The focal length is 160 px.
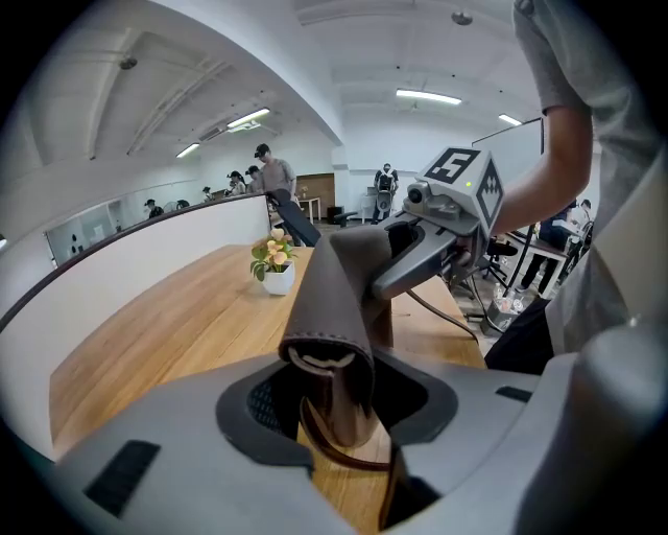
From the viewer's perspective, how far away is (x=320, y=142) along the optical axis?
3.75m

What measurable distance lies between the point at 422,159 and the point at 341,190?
2.36 metres

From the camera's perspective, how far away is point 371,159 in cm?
361.9

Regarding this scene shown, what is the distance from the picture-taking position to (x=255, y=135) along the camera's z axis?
372.4 centimetres

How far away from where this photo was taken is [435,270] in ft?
0.47

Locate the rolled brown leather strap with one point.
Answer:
(332,312)

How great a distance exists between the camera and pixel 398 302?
0.34 metres

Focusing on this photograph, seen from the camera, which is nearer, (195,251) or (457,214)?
(457,214)

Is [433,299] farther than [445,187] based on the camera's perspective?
Yes

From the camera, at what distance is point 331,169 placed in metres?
4.10

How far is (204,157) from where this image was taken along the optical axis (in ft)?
13.34

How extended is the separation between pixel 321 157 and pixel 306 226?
378.7 cm

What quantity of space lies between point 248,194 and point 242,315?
93.8 centimetres

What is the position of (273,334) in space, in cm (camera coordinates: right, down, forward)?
(-11.2, 12.7, 27.2)

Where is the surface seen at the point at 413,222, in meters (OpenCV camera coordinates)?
(0.098, -0.056, 0.176)

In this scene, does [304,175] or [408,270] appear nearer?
[408,270]

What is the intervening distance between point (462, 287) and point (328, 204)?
4119 millimetres

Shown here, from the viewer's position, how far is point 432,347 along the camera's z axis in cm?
23.1
